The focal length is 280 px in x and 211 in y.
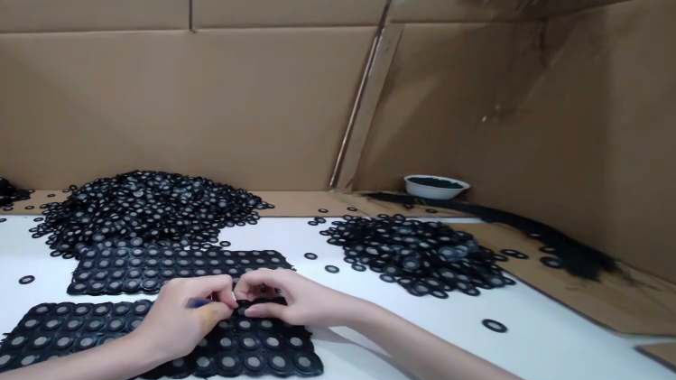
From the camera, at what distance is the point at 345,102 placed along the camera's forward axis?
0.712 metres

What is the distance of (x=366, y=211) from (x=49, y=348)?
2.035 ft

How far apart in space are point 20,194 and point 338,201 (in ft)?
2.521

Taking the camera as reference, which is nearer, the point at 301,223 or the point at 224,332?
the point at 224,332

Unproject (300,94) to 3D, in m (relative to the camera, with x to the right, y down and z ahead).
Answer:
(-0.076, -0.268, 0.656)

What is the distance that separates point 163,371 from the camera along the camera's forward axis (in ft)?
0.641

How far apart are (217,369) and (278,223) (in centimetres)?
36.0

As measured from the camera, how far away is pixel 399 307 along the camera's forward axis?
1.283 feet

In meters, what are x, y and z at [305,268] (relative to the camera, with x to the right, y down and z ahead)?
(-0.039, 0.148, 0.425)

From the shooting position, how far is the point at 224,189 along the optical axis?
59.7 cm

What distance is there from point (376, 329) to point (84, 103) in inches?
27.17

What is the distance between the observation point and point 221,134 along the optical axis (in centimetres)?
61.4

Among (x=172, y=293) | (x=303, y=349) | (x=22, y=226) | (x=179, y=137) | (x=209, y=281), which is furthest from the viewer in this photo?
(x=179, y=137)

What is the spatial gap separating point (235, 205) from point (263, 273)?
0.297 meters

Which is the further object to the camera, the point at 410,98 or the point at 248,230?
the point at 410,98

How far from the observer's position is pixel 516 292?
0.484 metres

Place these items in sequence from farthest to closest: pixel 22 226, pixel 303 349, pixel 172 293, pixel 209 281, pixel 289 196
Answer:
pixel 289 196 → pixel 22 226 → pixel 303 349 → pixel 209 281 → pixel 172 293

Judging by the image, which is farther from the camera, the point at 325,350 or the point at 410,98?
the point at 410,98

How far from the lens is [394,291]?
1.379 feet

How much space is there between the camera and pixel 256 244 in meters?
0.455

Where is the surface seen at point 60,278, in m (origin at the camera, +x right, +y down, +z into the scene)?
(-0.333, 0.153, 0.249)

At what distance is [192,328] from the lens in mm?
195

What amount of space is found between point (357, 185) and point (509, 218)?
27.0cm
